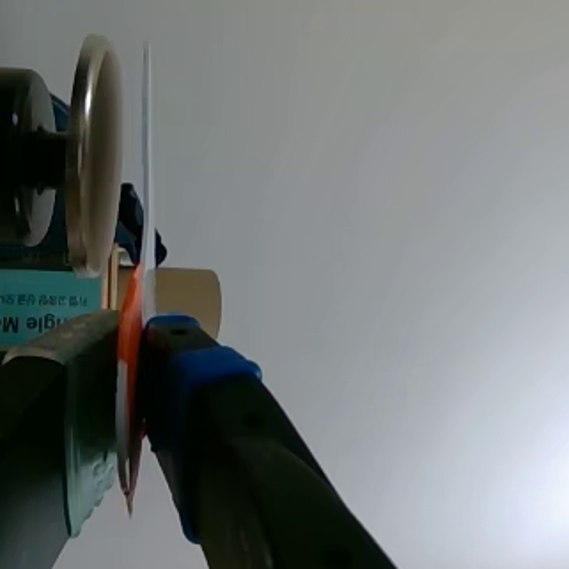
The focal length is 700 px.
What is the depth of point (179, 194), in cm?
103.5
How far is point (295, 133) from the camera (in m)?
0.967
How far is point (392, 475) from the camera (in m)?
1.539
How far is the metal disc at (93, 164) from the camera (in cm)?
13.2
